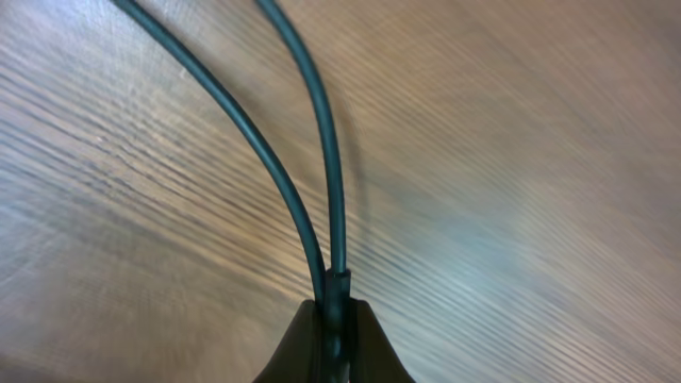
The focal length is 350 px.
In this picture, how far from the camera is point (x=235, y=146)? 112 millimetres
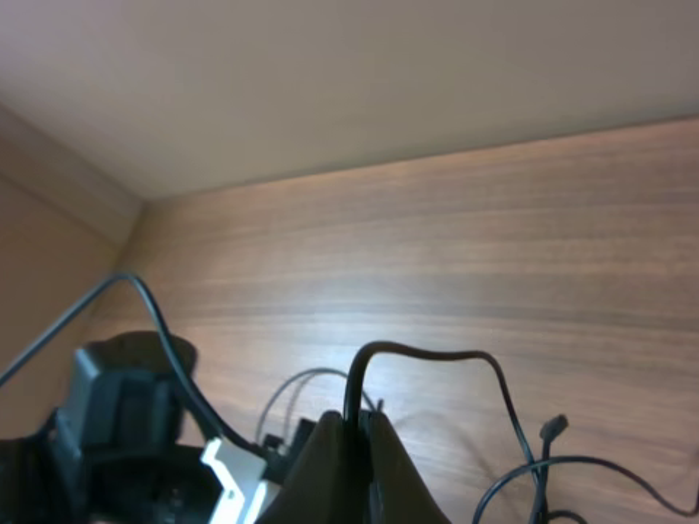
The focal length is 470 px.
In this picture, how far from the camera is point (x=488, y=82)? 529 millimetres
